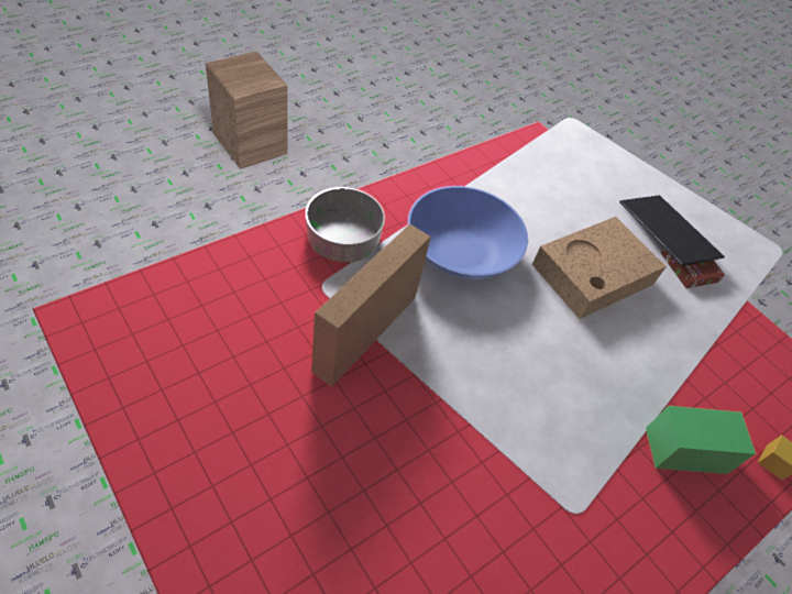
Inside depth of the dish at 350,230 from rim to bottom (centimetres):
3.3
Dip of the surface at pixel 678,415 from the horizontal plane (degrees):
0
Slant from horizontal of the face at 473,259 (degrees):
0
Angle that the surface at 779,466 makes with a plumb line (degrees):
0
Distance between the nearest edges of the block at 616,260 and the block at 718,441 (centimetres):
14.9
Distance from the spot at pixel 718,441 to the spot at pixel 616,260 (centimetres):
25.2
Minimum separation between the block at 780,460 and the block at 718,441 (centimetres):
4.0
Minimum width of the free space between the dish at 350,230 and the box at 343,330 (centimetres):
5.3
